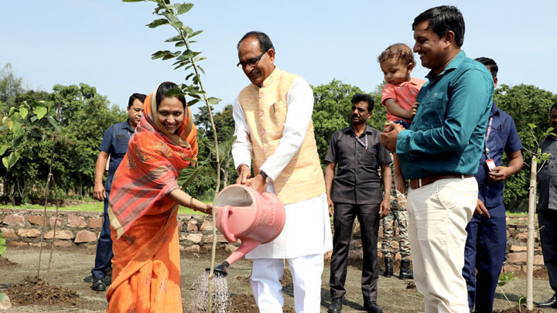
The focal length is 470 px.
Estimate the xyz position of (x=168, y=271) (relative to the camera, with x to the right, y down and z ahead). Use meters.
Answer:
(-0.74, 0.77, 3.13)

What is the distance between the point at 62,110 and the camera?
39.9 metres

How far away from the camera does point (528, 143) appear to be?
23438mm

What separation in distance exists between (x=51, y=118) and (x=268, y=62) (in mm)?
2609

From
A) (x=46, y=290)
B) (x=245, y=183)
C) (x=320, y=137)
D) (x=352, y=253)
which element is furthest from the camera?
(x=320, y=137)

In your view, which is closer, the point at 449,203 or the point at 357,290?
the point at 449,203

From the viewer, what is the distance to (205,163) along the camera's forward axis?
2.24 metres

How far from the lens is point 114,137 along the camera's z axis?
5.18 metres

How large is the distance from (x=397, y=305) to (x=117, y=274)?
3.10m

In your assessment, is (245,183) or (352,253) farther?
(352,253)

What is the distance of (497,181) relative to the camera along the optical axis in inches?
147

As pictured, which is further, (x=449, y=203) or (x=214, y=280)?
(x=214, y=280)

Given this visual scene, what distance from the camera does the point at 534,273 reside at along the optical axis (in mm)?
7559

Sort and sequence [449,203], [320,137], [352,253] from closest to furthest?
[449,203] < [352,253] < [320,137]

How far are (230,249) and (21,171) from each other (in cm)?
935

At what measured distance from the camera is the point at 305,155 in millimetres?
3051

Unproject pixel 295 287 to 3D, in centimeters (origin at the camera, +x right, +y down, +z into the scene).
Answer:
(10, 81, 290)

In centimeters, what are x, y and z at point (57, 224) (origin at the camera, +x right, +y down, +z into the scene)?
(-380, 117, 807)

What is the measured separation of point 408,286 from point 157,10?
4.81 metres

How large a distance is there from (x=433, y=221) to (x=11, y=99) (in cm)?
5439

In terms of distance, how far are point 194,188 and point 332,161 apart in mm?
22732

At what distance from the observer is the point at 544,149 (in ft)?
18.7

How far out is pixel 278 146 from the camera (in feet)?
9.43
